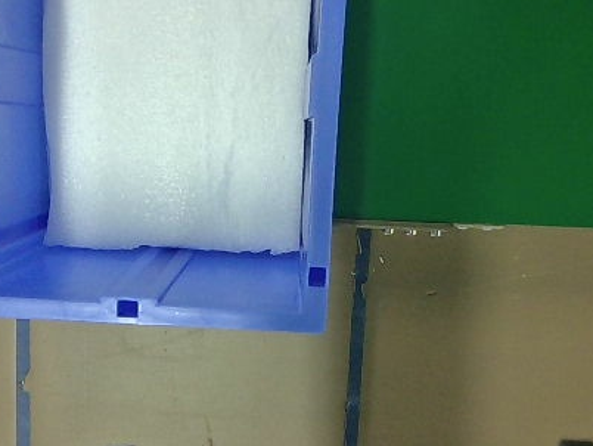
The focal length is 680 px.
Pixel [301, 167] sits 44.1 cm from the camera.
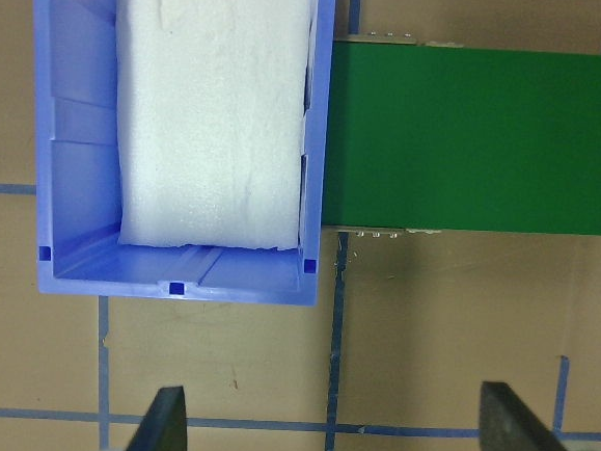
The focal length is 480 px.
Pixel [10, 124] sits 46.1 cm from the camera.
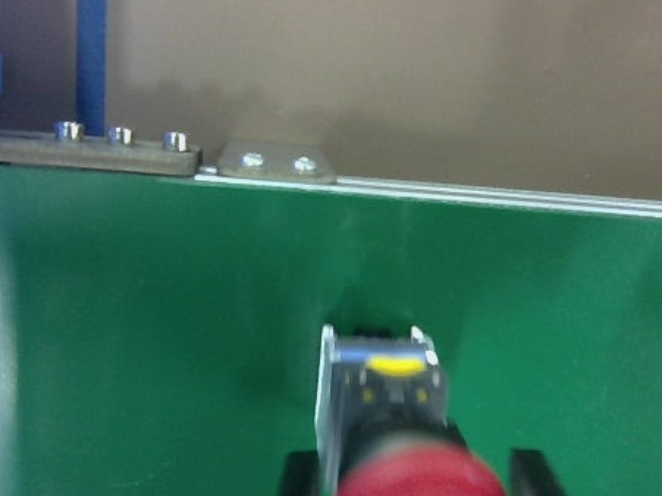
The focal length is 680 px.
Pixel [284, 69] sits 24.9 cm from the camera.
